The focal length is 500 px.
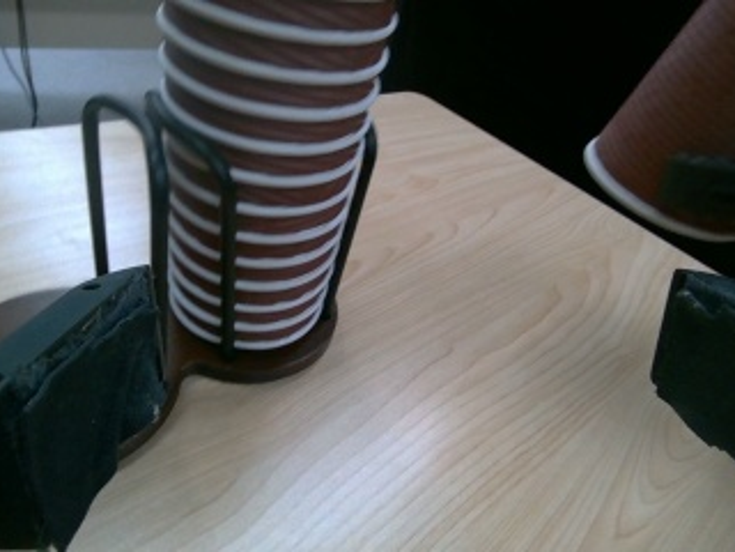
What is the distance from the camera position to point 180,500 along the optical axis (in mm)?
208

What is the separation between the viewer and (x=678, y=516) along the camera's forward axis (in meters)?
0.263

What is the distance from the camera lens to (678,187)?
22.5 centimetres

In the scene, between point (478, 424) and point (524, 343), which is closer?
point (478, 424)

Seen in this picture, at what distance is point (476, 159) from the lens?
22.07 inches

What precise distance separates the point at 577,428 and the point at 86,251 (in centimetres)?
31.6

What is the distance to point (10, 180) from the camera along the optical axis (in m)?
0.339

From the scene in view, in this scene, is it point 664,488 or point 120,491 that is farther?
point 664,488

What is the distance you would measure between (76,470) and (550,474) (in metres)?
0.254

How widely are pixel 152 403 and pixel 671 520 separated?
282 millimetres

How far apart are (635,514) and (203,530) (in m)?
0.214

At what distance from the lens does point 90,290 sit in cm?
7.6

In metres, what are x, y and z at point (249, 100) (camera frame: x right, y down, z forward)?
(-0.040, -0.060, 0.169)

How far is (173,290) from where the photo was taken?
0.827 ft

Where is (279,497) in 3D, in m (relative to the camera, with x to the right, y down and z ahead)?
(-0.039, 0.098, 0.220)

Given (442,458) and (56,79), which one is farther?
(56,79)

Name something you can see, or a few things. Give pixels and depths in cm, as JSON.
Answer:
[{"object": "held cup", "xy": [731, 118], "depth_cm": 21.2}]

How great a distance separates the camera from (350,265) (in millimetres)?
359
